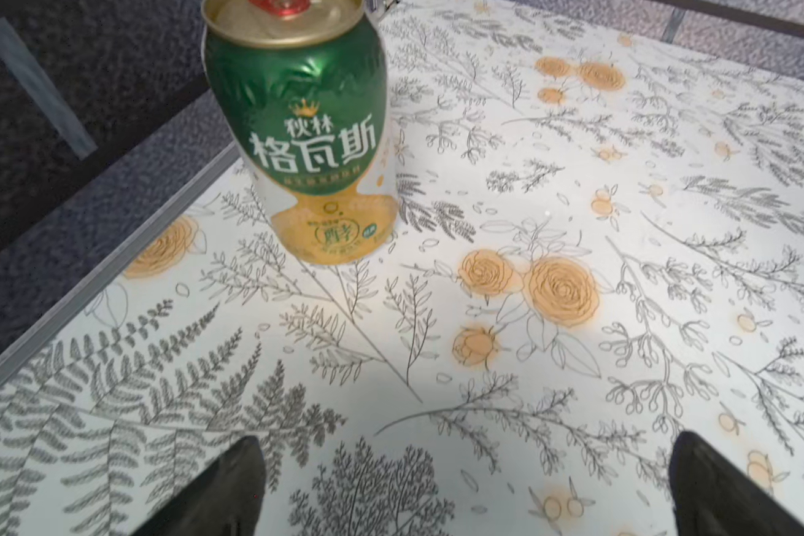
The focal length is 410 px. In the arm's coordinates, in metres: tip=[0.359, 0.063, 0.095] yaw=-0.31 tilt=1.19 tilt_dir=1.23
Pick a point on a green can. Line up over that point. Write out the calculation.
Green can: at (307, 118)
Going straight down, the gripper lands at: (444, 511)
Gap right in the image ≈ -0.053 m
Gap up in the image ≈ 0.091 m
Image right, in the arm's axes = (cos(yaw), sin(yaw)) = (cos(-0.31), sin(-0.31)) = (0.952, -0.305)
Image up, in the arm's axes = (-sin(yaw), cos(yaw)) = (0.305, 0.952)
Move = gap right × image right + gap up × image up = -0.053 × (0.952, -0.305) + 0.091 × (0.305, 0.952) = (-0.023, 0.103) m
New position = tip + move = (0.359, 0.063) + (-0.023, 0.103) = (0.336, 0.166) m
Distance to move = √((-0.023)² + 0.103²) = 0.106 m
Lined up already (within 0.02 m)? 0.106 ≥ 0.02, so no
